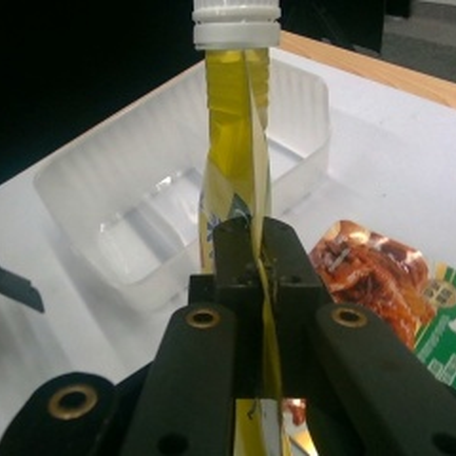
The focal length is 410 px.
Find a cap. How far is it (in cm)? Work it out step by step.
Position in the image: (236, 21)
Edge pixels: (194, 25), (280, 25)
Span in pixels = 280 - 194 = 86 px
Real span ≈ 2.0 cm
Distance from the camera = focal length × real span / span in pixels = 410 × 2.0 / 86 = 9.5 cm
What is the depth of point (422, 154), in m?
0.38
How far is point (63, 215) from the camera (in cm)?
36.2
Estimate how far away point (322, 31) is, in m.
1.48
